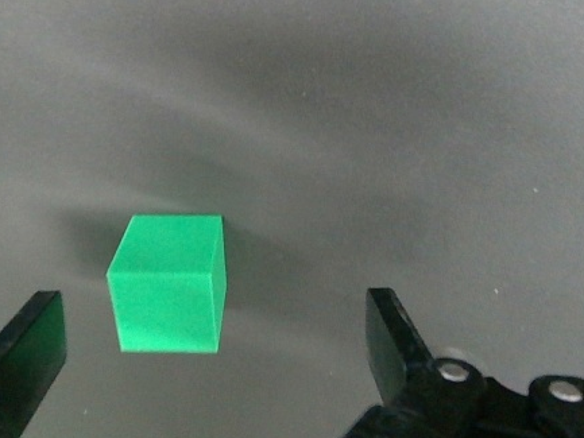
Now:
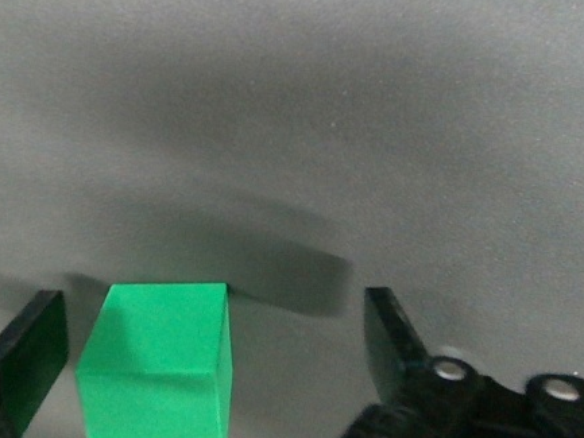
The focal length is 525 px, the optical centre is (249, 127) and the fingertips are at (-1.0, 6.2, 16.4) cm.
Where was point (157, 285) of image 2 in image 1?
[167, 216]
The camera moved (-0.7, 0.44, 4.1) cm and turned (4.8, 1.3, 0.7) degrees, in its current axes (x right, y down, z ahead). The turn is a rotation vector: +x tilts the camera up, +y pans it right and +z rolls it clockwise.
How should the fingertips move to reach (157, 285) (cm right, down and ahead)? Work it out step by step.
Same point in image 1: (167, 216)
Lens distortion: small
Without the rotation = (167, 216) rotated by (-4.8, -1.3, -0.7) degrees = (155, 264)
Parallax in y = 264 - 285 = -21 px
Pixels from centre = 264 - 127 = 137 px
Depth = (focal length * move down - pixels from centre * move ahead) / parallax = (525 * 0.44 - 137 * 4.1) / (-21) = (231 - 561.7) / (-21) = -330.7 / (-21) = 15.7 cm
Right of the camera = (x - centre x) * depth / focal length = (157 - 249) * 15.7 / 525 = -2.8 cm
Down from the camera = (y - centre y) * depth / focal length = (285 - 127) * 15.7 / 525 = 4.7 cm
From the fingertips = (right, down, depth) - fingertips = (-2.8, 4.7, 15.7) - (-1.0, 6.2, 16.4) = (-1.8, -1.5, -0.7) cm
Between the fingers? maybe
